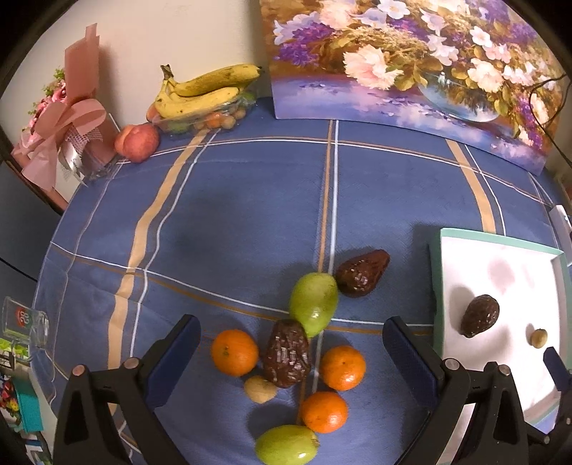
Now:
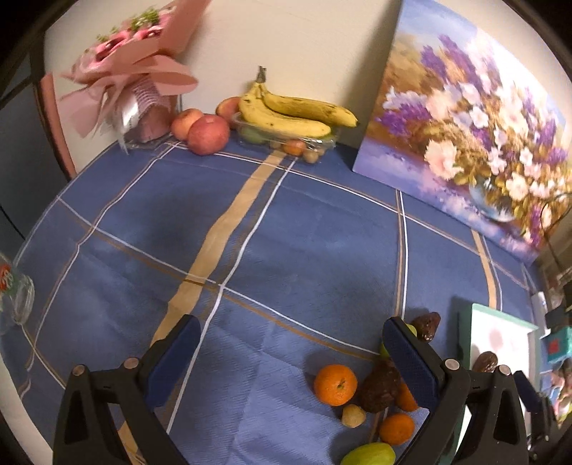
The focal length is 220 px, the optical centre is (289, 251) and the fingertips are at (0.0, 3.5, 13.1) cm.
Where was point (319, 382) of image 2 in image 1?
[212, 349]
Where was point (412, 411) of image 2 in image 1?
[346, 389]
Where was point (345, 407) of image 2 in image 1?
[248, 379]
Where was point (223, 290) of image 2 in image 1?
[147, 274]
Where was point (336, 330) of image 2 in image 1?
[246, 292]
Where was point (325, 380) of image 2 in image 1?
[214, 347]
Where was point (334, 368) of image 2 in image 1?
[223, 334]
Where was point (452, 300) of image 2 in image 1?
[414, 230]
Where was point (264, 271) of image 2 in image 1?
[178, 248]
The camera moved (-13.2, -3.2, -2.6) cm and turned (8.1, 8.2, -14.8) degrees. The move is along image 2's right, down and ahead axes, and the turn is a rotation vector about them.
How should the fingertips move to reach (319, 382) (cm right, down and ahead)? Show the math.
Same point in image 1: (212, 349)
Lens distortion: too large to triangulate
Depth by eye ≈ 16.3 cm
Right of the camera ≈ 2.6 cm
Down from the camera ≈ 11.2 cm
Offset = (right, down, depth) - fingertips = (2.6, 11.2, 16.3) - (0.0, 3.5, 13.1) = (2.6, 7.7, 3.2) cm
Is that point where the fingertips would close? no
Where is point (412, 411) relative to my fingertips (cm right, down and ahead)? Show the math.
Same point in image 1: (346, 389)
Lens distortion: too large to triangulate
Depth by eye ≈ 15.3 cm
Right of the camera ≈ 12.5 cm
Down from the camera ≈ 16.2 cm
Offset = (right, down, depth) - fingertips = (12.5, 16.2, 15.3) - (0.0, 3.5, 13.1) = (12.5, 12.7, 2.2) cm
Is that point where the fingertips would close? no
